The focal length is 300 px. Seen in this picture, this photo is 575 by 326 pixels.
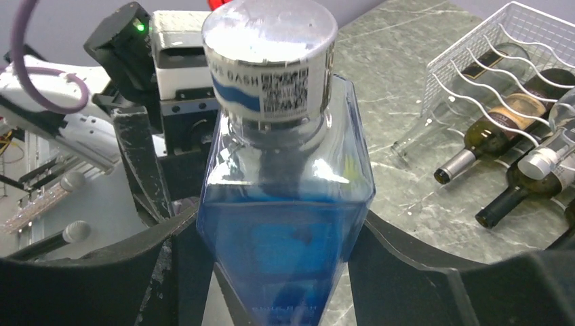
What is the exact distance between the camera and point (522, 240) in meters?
0.472

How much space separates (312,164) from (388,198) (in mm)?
507

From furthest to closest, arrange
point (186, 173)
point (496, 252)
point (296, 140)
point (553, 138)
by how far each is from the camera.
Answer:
point (496, 252) → point (553, 138) → point (186, 173) → point (296, 140)

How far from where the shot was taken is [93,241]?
691 millimetres

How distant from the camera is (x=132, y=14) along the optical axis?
0.232 meters

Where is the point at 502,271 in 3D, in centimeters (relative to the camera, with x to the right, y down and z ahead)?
(2.8, 1.5, 3.9)

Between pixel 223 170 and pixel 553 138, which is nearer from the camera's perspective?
pixel 223 170

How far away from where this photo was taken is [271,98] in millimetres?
79

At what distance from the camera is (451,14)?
0.742m

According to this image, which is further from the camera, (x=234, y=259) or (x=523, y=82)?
(x=523, y=82)

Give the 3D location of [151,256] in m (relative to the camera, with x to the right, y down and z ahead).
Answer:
(-0.037, 0.025, 0.076)

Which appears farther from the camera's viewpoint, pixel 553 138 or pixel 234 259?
pixel 553 138

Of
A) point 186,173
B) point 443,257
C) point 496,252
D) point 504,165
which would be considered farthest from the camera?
point 504,165

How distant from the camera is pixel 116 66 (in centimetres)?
24.4

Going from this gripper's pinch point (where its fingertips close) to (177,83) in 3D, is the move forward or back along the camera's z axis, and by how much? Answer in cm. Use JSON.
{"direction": "forward", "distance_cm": 6.3}

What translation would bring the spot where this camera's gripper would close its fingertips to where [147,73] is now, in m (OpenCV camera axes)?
(-0.119, -0.094, 0.101)

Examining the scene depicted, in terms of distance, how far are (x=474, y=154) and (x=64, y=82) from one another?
62.1 cm

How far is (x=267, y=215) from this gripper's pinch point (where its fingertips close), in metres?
0.056

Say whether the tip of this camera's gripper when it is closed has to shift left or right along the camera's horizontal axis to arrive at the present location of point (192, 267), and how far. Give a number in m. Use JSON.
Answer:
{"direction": "left", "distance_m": 0.030}

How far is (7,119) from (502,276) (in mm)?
597

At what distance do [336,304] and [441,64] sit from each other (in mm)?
457

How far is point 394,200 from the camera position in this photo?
558 millimetres

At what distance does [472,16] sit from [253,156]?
854 mm

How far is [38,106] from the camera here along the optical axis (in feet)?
1.358

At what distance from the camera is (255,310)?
134 millimetres

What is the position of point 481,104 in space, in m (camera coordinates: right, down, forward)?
(0.344, -0.105, 0.532)

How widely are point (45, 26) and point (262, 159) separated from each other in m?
0.704
